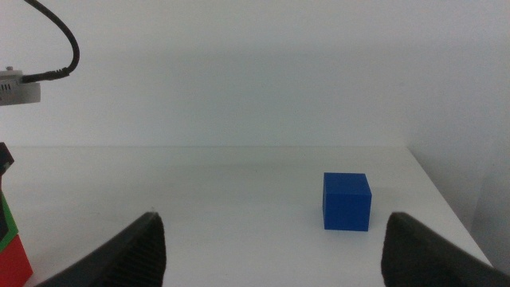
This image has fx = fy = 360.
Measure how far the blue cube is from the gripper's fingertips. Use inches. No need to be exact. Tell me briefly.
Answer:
Right now, the blue cube is 12 inches from the gripper tips.
